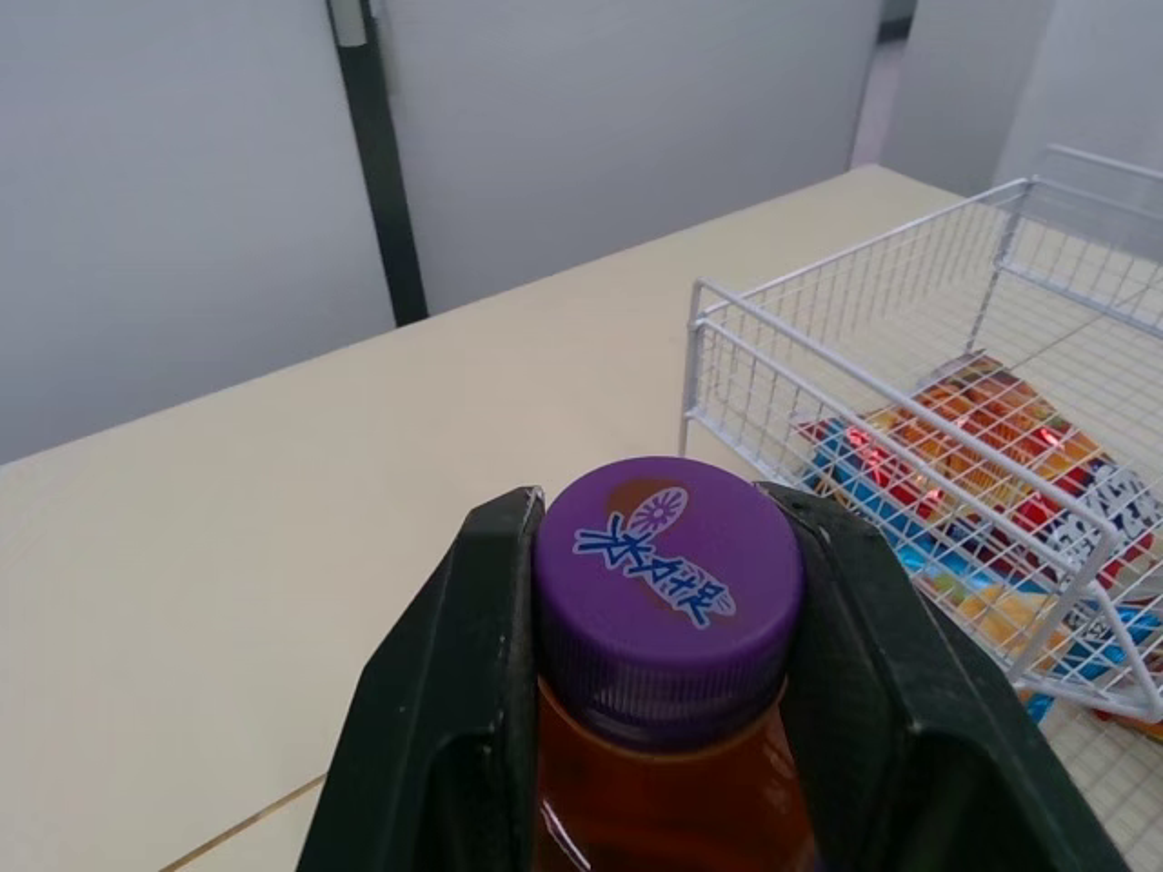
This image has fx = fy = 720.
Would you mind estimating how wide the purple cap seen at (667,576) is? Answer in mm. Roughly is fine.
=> ~27 mm
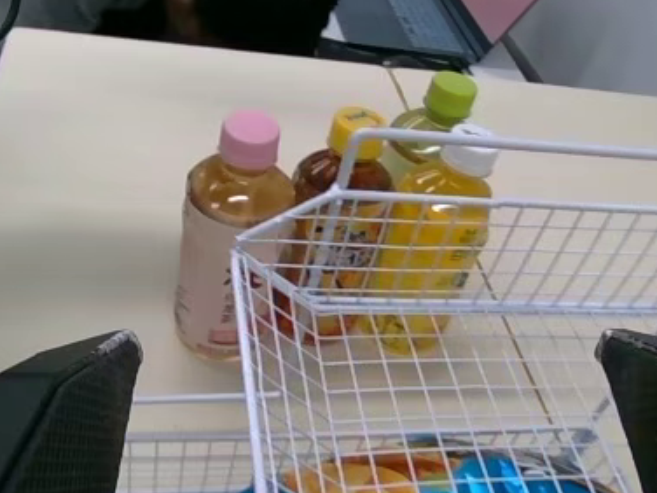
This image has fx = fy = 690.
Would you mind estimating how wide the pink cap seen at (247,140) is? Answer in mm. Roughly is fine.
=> ~30 mm
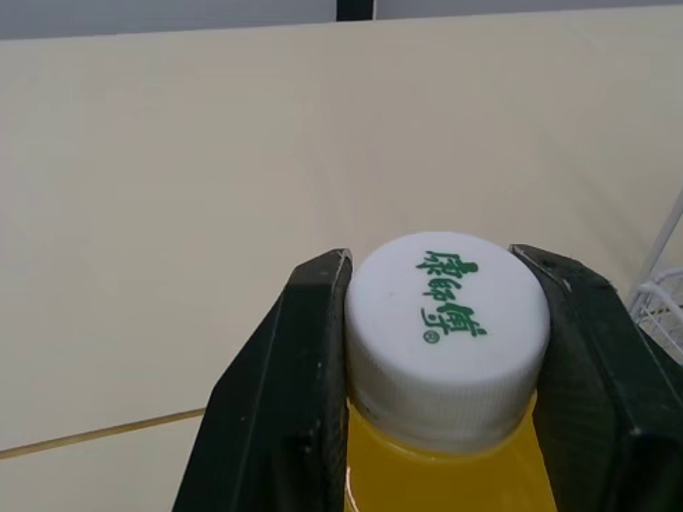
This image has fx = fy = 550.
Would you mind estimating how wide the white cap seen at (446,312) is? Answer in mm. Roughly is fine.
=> ~27 mm
